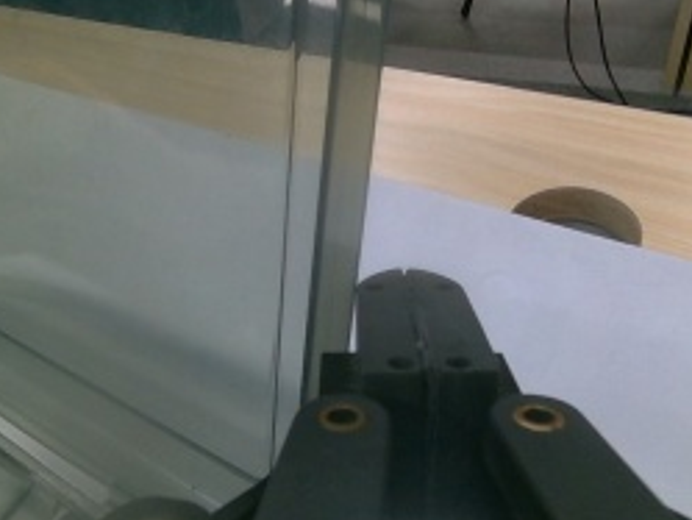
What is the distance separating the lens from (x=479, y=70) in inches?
55.77

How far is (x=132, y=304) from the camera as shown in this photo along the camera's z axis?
140 mm

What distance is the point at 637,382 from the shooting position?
164 millimetres

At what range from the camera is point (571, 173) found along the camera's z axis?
0.836 ft

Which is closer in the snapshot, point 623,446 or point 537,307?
point 623,446

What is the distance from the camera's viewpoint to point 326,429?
66mm

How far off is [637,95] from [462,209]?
4.026 ft

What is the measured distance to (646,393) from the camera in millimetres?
161

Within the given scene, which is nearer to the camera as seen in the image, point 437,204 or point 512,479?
point 512,479

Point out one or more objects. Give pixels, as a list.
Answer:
- lid (81,212)

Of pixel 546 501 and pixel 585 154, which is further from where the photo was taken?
pixel 585 154

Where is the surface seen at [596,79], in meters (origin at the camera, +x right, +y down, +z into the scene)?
(0.546, -0.394, 1.327)

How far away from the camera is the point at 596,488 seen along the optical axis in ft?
0.183

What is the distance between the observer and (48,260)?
16.1 cm

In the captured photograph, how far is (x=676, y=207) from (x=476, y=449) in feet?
0.642

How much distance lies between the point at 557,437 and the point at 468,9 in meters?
1.677

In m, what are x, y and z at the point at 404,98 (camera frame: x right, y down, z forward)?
(0.030, -0.083, 0.314)

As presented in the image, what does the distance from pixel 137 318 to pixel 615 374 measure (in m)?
0.128
